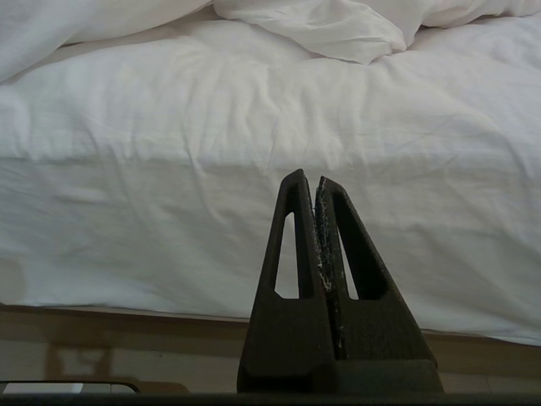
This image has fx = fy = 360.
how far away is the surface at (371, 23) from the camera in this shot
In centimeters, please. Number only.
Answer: 36
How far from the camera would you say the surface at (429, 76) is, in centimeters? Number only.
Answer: 34
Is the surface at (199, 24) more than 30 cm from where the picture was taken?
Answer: yep
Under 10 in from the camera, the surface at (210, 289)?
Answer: nope
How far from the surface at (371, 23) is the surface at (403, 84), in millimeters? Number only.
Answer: 81
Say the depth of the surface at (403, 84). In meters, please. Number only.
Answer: 0.33
